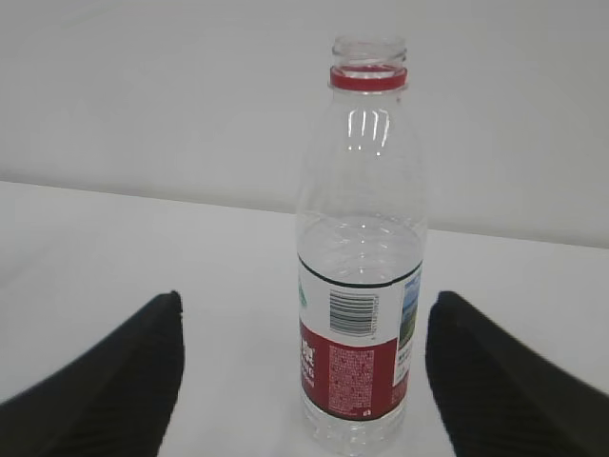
How far does the camera sit from the point at (x=486, y=204)? (in mm) Roughly is fine. Return JSON.

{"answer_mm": 473}

How far is the point at (x=333, y=29) from where the picture was taken? (in mm) Roughly is fine. Return JSON.

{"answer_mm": 421}

How far away does the point at (x=190, y=115) sit from the point where this was shot? (in mm) Roughly is fine. Return JSON.

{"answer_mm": 499}

How far is the point at (x=366, y=412) to the point at (x=316, y=333)? (in mm) Roughly is fine. Return JSON.

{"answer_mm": 52}

